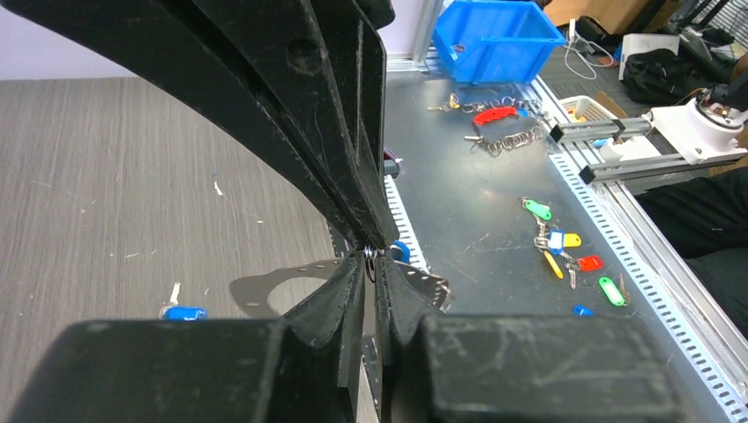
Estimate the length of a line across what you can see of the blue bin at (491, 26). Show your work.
True size ≈ 27.5 cm
Opposite edges: (434, 41), (565, 41)
Apparent size = 565 - 434 = 131 px
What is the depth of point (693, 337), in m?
0.573
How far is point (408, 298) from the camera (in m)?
0.095
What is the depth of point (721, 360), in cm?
55.9
